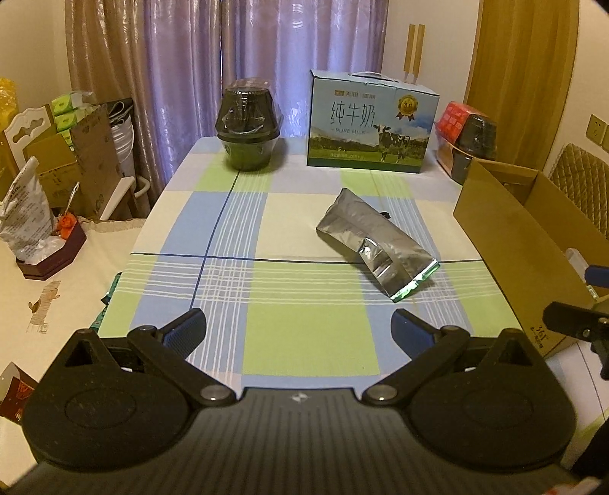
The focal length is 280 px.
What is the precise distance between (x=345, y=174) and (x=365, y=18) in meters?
1.11

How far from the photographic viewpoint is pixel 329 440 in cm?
4.5

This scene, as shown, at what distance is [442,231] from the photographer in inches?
18.39

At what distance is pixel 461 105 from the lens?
0.56 m

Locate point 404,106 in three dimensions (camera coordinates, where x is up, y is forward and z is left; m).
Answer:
(0.280, 0.513, -0.217)

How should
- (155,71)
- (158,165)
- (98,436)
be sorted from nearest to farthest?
(98,436) < (155,71) < (158,165)

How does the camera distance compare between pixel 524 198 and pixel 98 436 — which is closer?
pixel 98 436

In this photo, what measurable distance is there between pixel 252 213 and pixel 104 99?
156.9 cm

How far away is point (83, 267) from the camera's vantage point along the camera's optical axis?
692mm

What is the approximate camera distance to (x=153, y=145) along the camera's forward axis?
4.619ft

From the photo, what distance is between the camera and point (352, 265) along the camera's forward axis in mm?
397

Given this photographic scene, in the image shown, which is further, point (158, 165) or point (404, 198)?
point (158, 165)

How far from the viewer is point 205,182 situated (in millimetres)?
539

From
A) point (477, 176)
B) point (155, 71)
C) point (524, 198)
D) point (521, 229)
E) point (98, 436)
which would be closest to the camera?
point (98, 436)

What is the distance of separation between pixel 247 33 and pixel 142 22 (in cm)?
57.6

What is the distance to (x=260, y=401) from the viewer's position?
0.186ft

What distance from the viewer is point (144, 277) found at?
355 mm

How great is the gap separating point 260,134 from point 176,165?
125.9 cm

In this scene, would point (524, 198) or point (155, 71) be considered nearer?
point (524, 198)

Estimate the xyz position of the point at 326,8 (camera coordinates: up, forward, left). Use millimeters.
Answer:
(1155, 1053, -134)

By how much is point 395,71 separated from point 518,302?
1162mm

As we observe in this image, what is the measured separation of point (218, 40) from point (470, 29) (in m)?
1.13

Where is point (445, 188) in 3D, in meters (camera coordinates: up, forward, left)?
(0.123, 0.586, -0.337)
